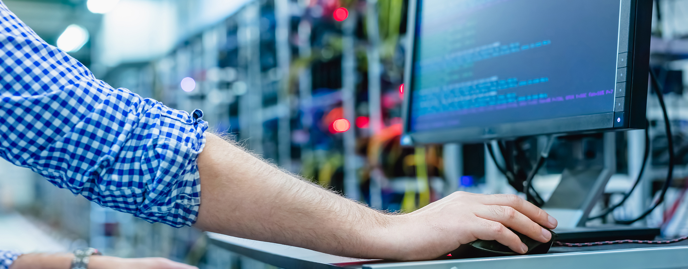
The computer mouse seen at x=499, y=248 is at a depth of 643 millimetres.
In this image, the depth of the monitor stand seen at x=588, y=191 is roughly 850 millimetres.
The spot at x=472, y=104 has a depth from the camera of 876 millimetres.
